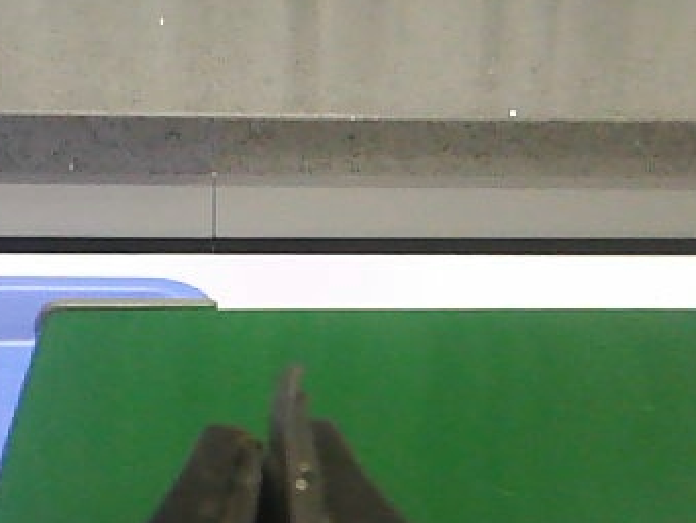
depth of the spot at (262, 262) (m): 0.617
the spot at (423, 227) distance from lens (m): 0.639
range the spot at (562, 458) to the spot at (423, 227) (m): 0.284
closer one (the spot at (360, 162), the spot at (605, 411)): spot at (605, 411)
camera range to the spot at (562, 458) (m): 0.372
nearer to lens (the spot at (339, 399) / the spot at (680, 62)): spot at (339, 399)
